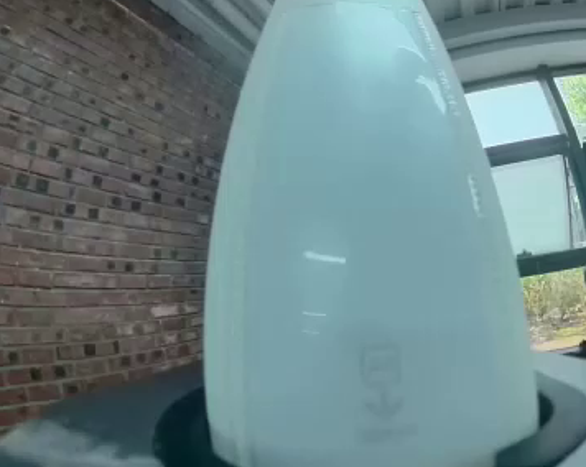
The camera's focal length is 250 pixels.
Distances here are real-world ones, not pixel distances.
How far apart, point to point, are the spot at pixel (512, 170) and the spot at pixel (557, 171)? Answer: Close to 32.8 cm.
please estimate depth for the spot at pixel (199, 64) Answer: That's 121.7 cm.
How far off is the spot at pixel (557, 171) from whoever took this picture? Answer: The camera is 101.2 cm from the spot at pixel (557, 171).
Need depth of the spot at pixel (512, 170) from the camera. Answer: 122.0 cm from the camera.
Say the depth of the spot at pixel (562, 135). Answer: I'd estimate 93.7 cm.
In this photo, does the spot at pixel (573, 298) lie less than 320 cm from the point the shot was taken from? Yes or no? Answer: yes
